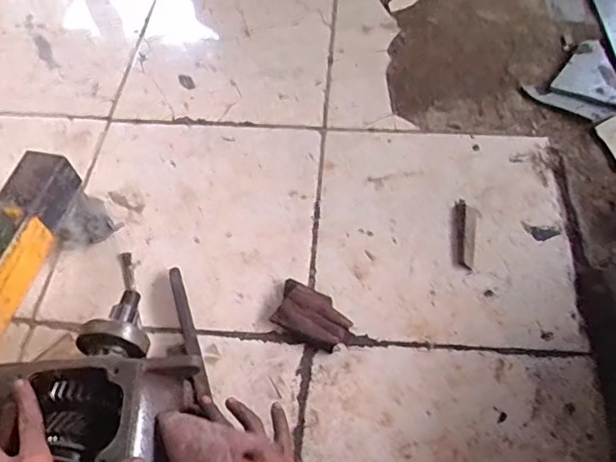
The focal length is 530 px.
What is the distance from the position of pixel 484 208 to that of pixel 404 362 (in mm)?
291

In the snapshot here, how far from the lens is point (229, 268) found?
806 mm

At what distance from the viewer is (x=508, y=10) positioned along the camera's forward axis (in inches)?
42.75

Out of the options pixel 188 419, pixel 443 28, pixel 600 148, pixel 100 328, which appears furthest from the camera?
pixel 443 28

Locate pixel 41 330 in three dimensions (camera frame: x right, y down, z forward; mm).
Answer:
(-385, 144, 772)

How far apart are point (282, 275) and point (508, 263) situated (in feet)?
1.134

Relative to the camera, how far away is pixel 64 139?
959 mm

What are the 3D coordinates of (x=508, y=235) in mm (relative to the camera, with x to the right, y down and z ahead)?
(317, 7, 821)

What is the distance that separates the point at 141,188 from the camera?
2.939 ft

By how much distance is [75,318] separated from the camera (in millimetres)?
775

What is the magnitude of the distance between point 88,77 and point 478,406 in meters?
0.919

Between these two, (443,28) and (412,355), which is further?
(443,28)

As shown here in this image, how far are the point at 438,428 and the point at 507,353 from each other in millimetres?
150

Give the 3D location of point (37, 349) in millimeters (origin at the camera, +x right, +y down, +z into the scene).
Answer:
(-382, 167, 757)

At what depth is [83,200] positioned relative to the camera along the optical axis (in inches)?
31.47

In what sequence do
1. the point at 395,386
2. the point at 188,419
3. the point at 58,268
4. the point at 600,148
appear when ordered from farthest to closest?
the point at 600,148 > the point at 58,268 > the point at 395,386 > the point at 188,419

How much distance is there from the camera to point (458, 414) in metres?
0.681

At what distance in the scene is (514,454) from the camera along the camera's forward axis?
65.3 centimetres

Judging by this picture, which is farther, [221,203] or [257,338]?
[221,203]

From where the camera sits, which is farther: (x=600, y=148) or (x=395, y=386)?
(x=600, y=148)

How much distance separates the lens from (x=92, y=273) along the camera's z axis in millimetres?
820

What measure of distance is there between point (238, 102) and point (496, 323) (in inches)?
23.64

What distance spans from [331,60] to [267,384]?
2.118ft
